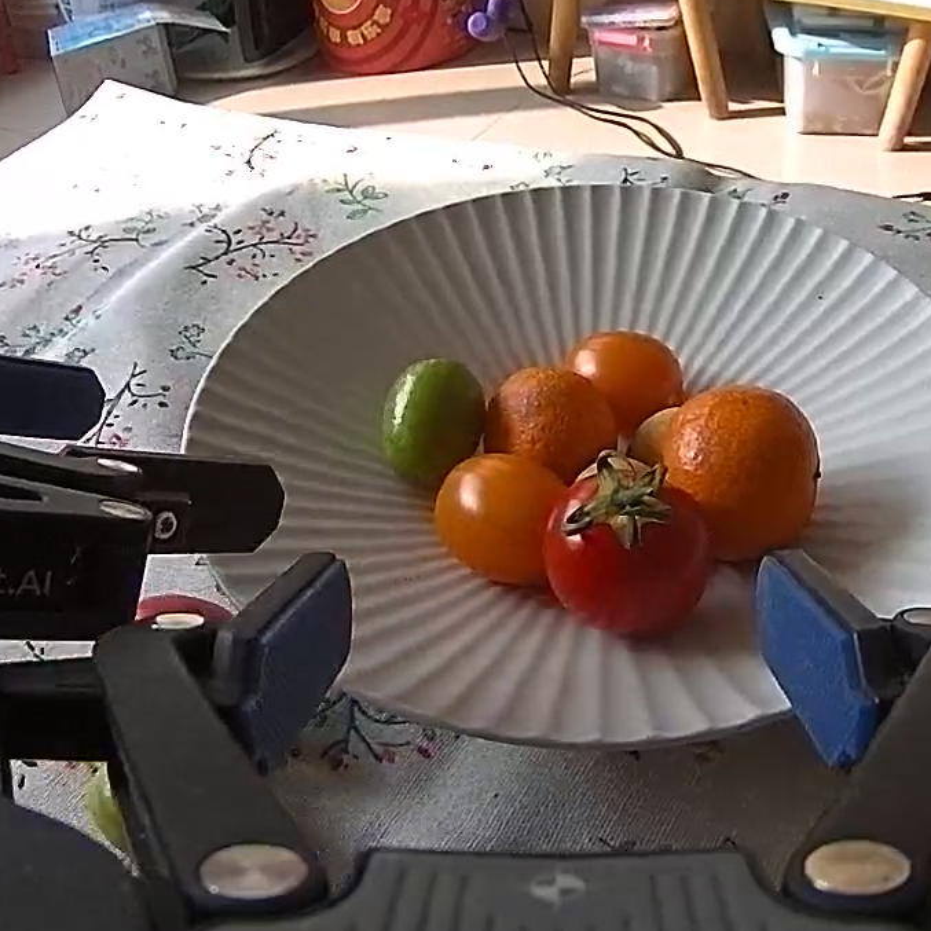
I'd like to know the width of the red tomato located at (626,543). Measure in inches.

1.4 inches

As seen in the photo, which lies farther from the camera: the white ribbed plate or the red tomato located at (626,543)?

The white ribbed plate

